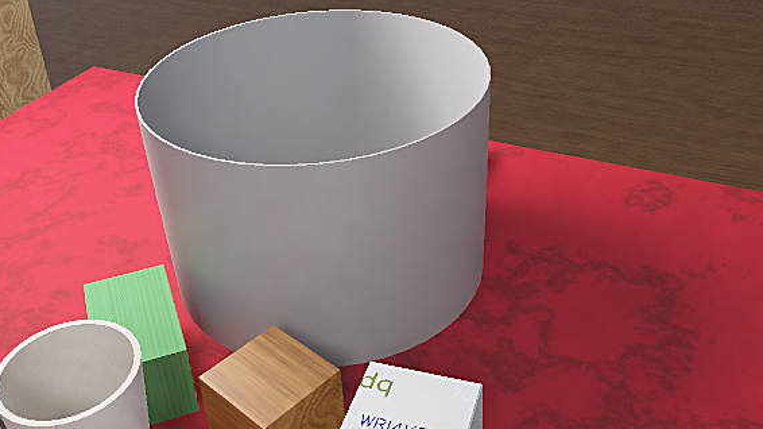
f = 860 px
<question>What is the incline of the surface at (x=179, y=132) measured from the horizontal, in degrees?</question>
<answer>89</answer>
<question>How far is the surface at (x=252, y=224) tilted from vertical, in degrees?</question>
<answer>1</answer>
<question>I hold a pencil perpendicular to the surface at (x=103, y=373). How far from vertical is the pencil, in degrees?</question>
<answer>84</answer>
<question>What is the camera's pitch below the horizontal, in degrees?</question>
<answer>34</answer>
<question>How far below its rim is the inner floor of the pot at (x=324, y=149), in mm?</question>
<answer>144</answer>
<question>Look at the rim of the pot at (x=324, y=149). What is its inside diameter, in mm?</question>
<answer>226</answer>
